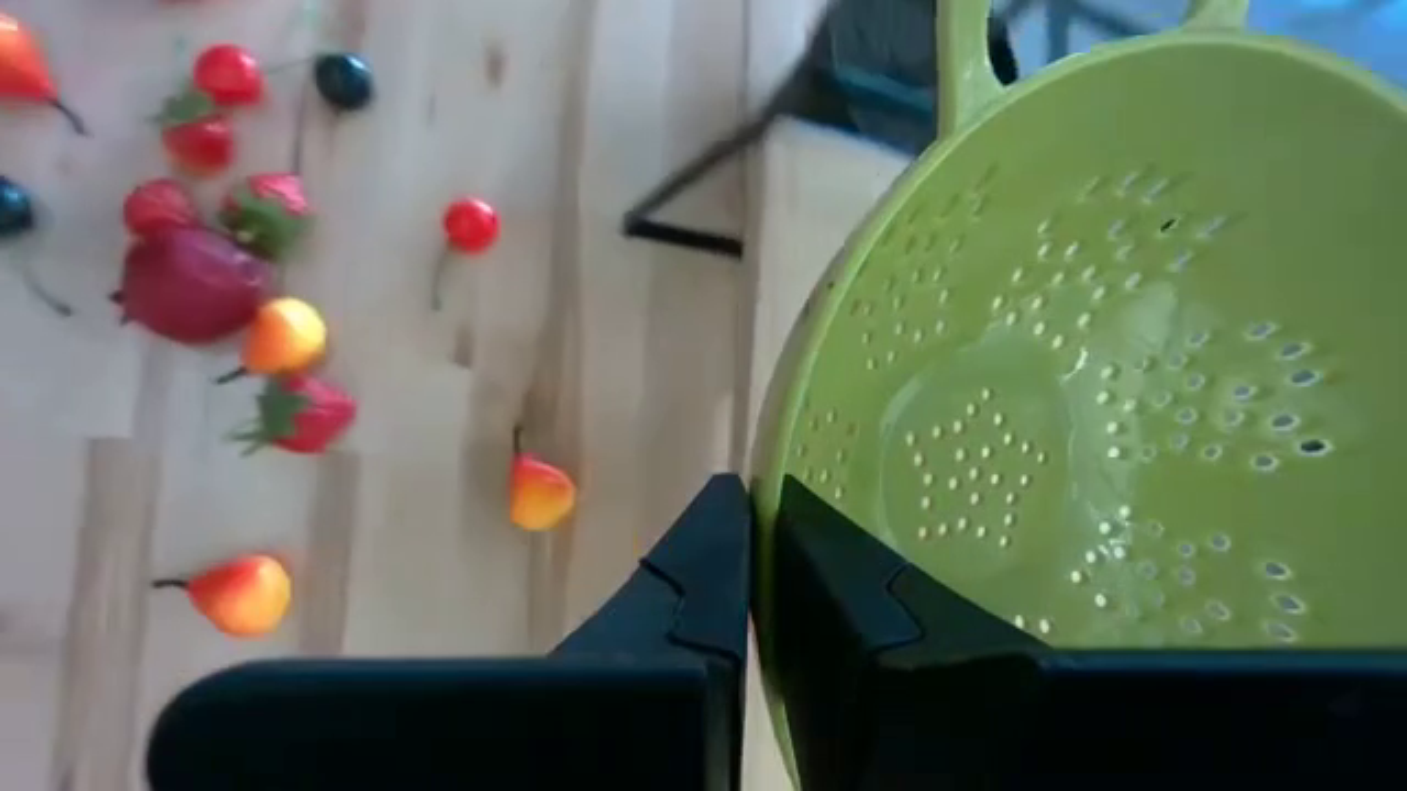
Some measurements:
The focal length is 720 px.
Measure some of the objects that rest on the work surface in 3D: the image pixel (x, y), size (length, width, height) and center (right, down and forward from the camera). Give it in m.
- red strawberry: [152, 207]; [0.025, 0.024, 0.022]; [-0.222, -0.075, 0.288] m
- red strawberry: [264, 214]; [0.033, 0.029, 0.031]; [-0.183, -0.074, 0.301] m
- red strawberry: [302, 414]; [0.040, 0.034, 0.031]; [-0.172, 0.011, 0.301] m
- red cherry: [227, 73]; [0.024, 0.023, 0.018]; [-0.202, -0.134, 0.303] m
- red cherry: [471, 225]; [0.023, 0.022, 0.017]; [-0.111, -0.080, 0.342] m

